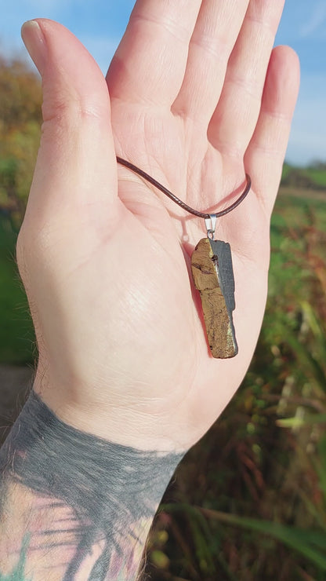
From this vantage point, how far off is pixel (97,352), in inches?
8.9
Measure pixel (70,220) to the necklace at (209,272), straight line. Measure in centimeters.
5.4
